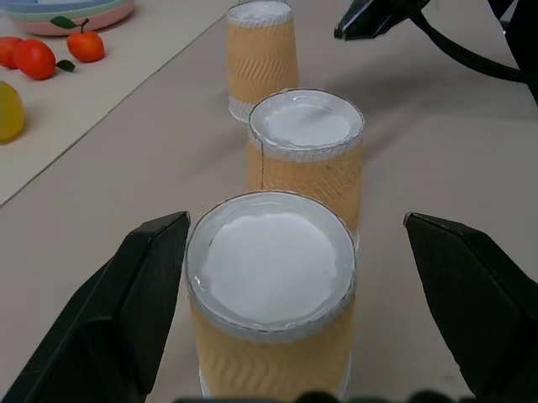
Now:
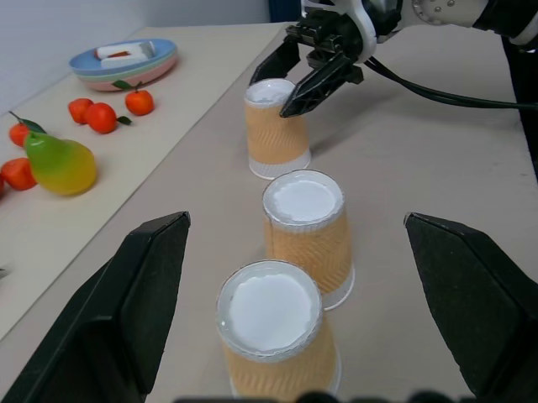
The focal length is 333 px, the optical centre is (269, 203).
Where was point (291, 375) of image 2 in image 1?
[306, 363]
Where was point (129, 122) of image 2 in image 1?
[72, 69]
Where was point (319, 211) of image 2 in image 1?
[331, 136]
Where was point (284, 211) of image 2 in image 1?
[280, 136]
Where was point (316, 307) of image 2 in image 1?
[349, 257]
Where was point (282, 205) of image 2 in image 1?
[277, 130]
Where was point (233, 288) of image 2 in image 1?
[211, 230]
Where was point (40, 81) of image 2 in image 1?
out of view
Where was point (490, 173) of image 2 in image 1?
[500, 129]
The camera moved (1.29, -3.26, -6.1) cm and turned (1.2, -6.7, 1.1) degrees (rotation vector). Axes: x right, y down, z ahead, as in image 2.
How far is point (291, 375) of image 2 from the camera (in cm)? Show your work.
Same point in image 1: (306, 363)
Lens distortion: small
With the camera's turn undone = (306, 363) rotated by (-1.2, 6.7, -1.1) degrees = (350, 374)
Disparity in x = 350 - 291 = 59 px
Pixels from centre = 350 - 269 = 81 px
Depth = (focal length * move right - pixels from centre * move ahead) / disparity = (333 * 1.29 - 81 * (-6.1)) / 59 = (429.57 - (-494.1)) / 59 = 923.67 / 59 = 15.7 cm
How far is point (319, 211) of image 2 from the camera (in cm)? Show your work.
Same point in image 1: (331, 136)
Lens distortion: small
With the camera's turn undone = (331, 136) rotated by (-1.2, 6.7, -1.1) degrees = (371, 140)
Disparity in y = 140 - 211 = -71 px
Pixels from centre = 140 - 203 = -63 px
Depth = (focal length * move down - pixels from centre * move ahead) / disparity = (333 * (-3.26) - (-63) * (-6.1)) / (-71) = (-1085.58 - 384.3) / (-71) = -1469.88 / (-71) = 20.7 cm
